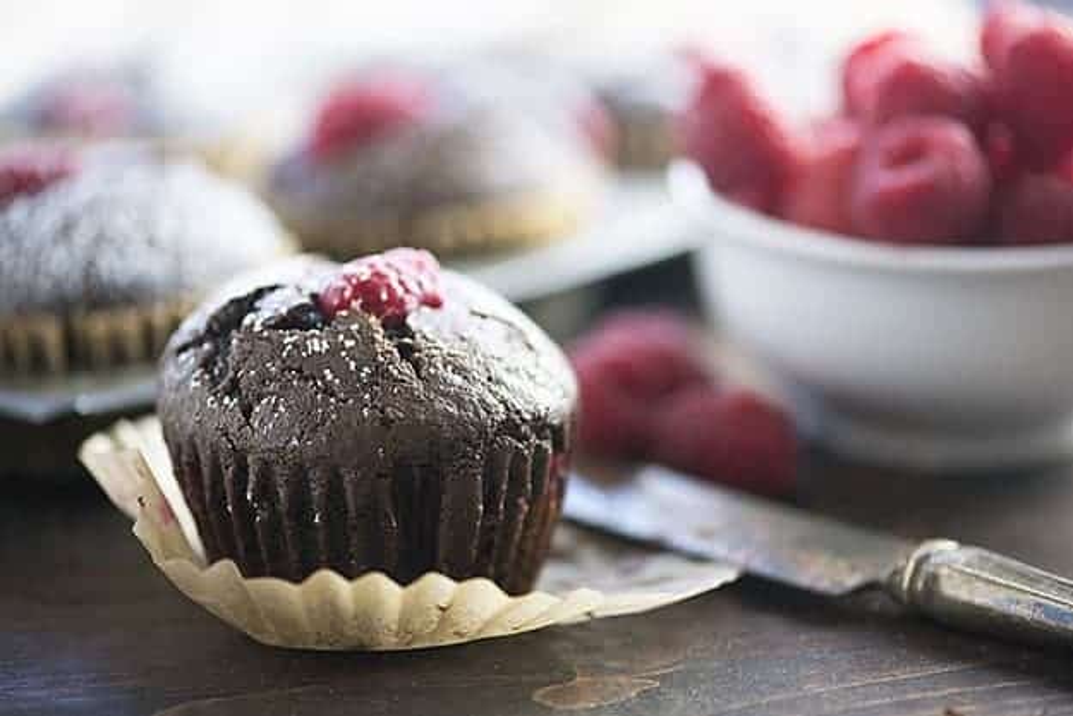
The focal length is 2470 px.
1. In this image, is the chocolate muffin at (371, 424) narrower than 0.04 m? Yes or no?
No
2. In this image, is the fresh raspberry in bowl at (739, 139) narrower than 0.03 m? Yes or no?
Yes
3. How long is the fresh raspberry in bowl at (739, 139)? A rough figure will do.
0.03 m
